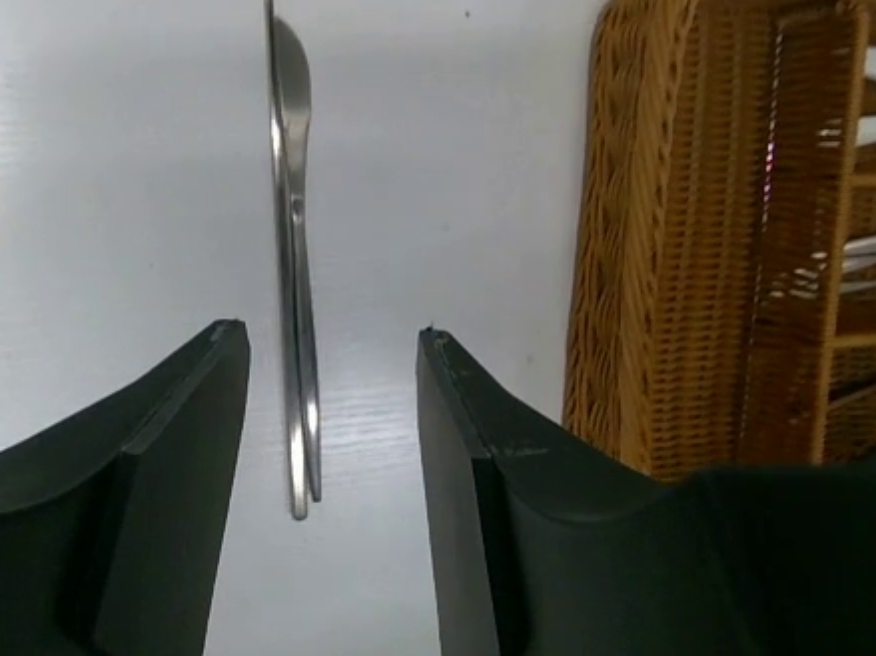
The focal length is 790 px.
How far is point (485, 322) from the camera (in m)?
0.388
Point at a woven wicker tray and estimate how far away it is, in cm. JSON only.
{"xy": [727, 178], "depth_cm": 42.4}
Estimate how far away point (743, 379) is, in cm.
44.7
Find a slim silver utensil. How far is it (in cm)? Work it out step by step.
Position in the image: (288, 66)
Edge pixels: (286, 25), (311, 497)
Apparent span = √((311 − 286)² + (497 − 25)²) = 473 px
Real span ≈ 21.3 cm
Depth = focal length × real span / apparent span = 790 × 21.3 / 473 = 35.6 cm
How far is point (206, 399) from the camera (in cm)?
11.9
